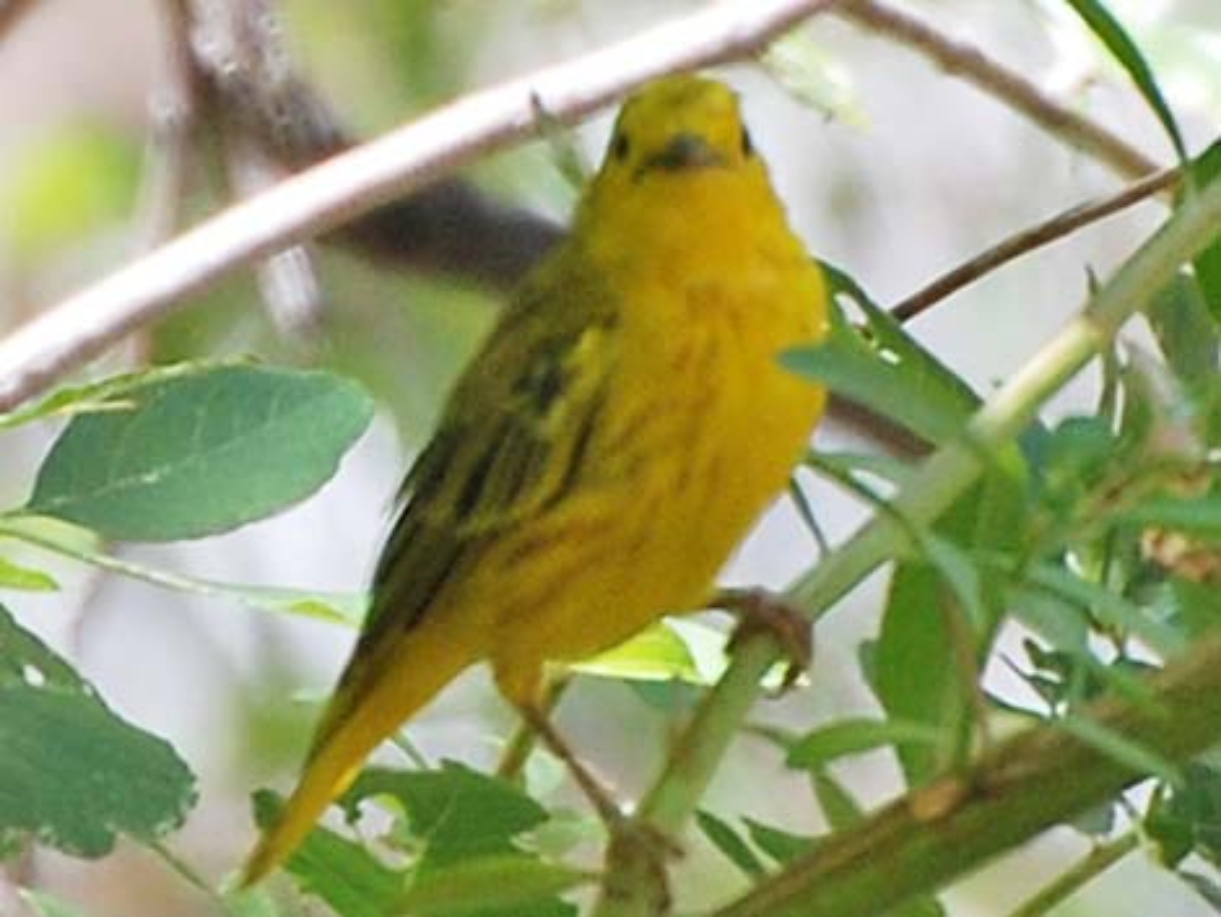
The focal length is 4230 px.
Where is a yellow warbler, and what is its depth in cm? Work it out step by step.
Pixel: (596, 435)
Edge pixels: (253, 879), (759, 162)
Size in the image = √((759 - 253)² + (879 - 162)²) = 878 px
Real size ≈ 10.2 cm
Depth = focal length · real size / size in the image = 4230 · 10.2 / 878 = 49.1 cm
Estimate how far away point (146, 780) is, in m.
0.331
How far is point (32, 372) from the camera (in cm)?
47.9
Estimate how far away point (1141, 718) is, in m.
0.317
